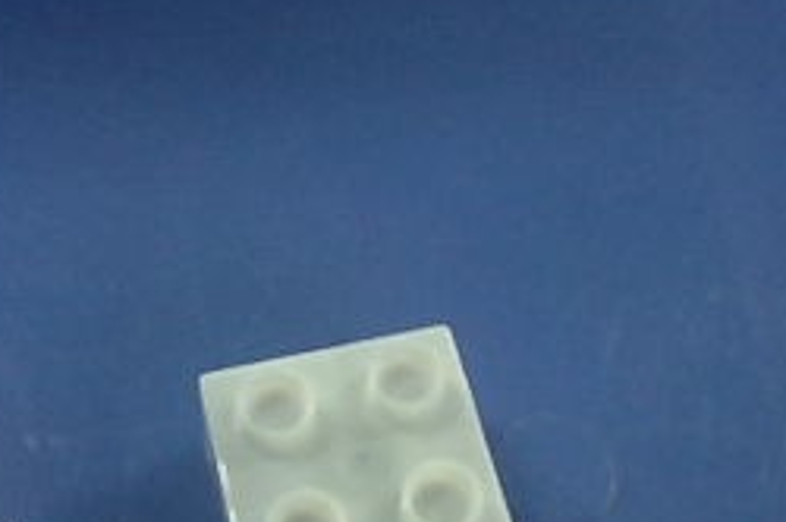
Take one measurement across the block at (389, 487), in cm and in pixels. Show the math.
Real size ≈ 3.1 cm
Edges: (229, 521), (491, 467)
Size in pixels = √((491 - 229)² + (521 - 467)²) = 268 px
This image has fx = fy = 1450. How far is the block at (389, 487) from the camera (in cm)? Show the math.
Distance from the camera = focal length · real size / size in pixels = 1450 · 3.1 / 268 = 16.8 cm
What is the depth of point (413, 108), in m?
0.224
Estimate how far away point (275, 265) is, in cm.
20.8
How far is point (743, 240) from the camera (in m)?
0.216
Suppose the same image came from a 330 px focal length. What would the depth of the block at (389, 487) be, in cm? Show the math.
Distance from the camera = focal length · real size / size in pixels = 330 · 3.1 / 268 = 3.8 cm
